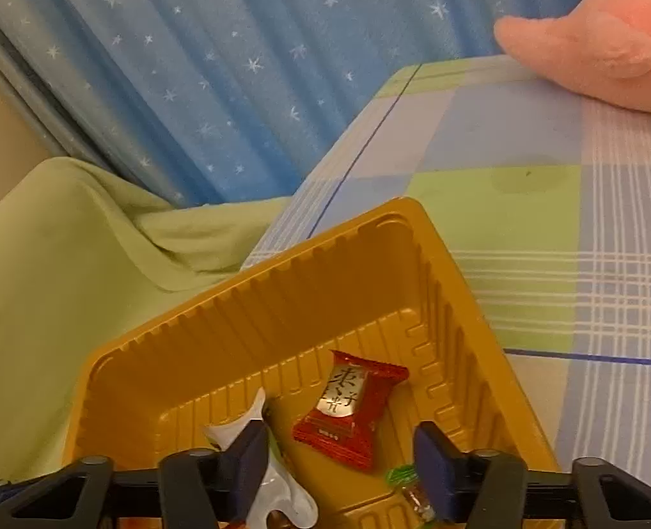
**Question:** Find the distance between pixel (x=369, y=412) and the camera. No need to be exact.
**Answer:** roughly 25 cm

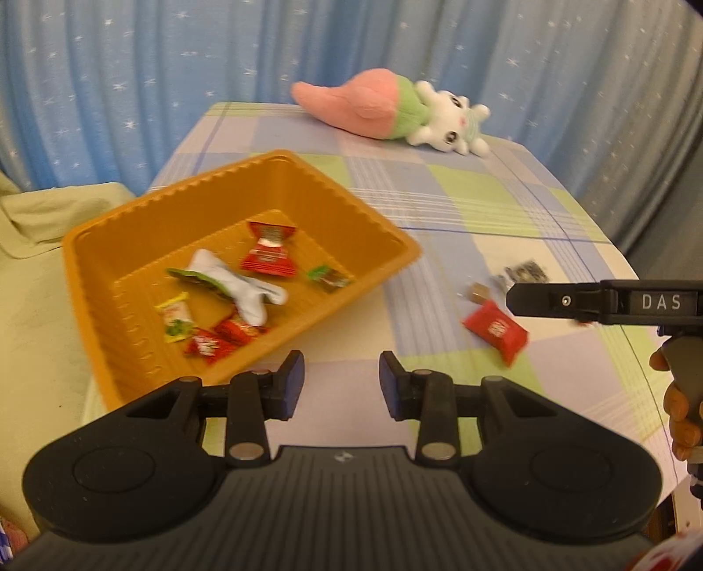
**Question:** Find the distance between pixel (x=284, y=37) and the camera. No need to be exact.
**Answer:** roughly 58 cm

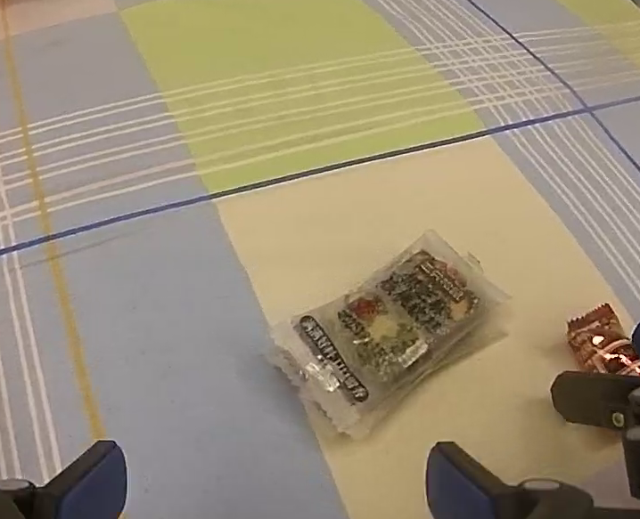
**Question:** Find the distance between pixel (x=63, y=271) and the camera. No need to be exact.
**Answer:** roughly 25 cm

